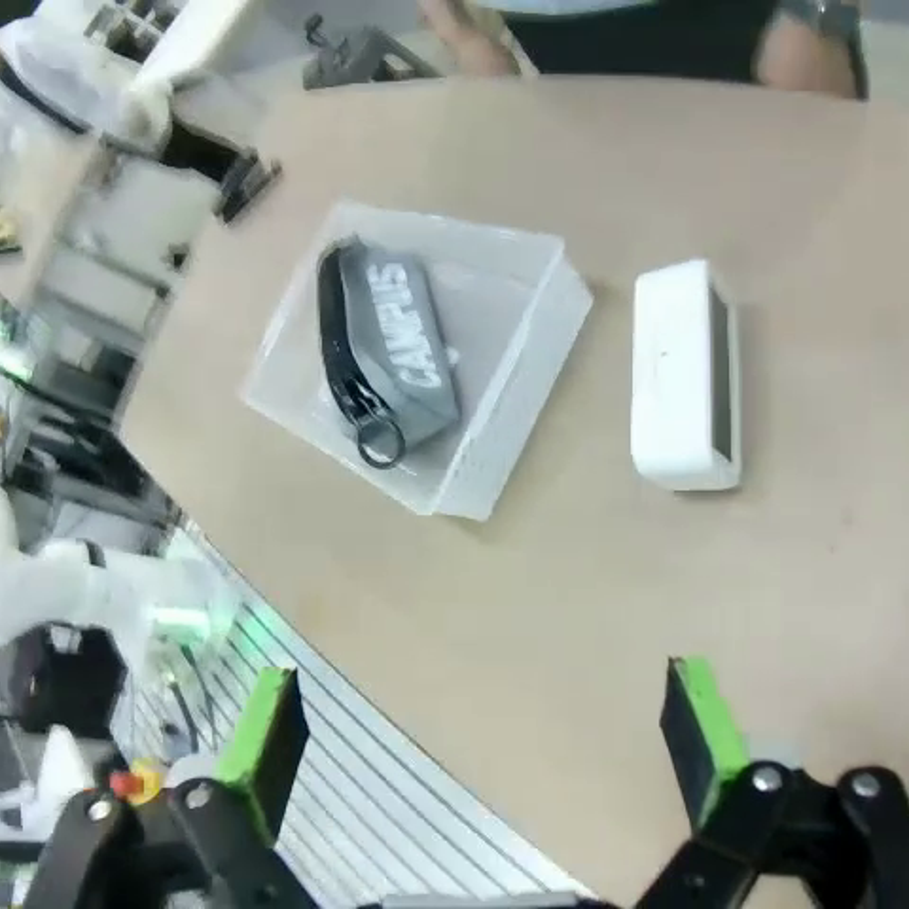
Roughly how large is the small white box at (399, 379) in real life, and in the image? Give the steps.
Real size ≈ 21.3 cm
Edge pixels: (354, 472), (474, 225)
Size in the image = √((474 − 354)² + (472 − 225)²) = 275 px
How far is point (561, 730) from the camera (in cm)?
43.6
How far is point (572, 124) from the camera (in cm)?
57.7
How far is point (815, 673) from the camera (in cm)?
34.6
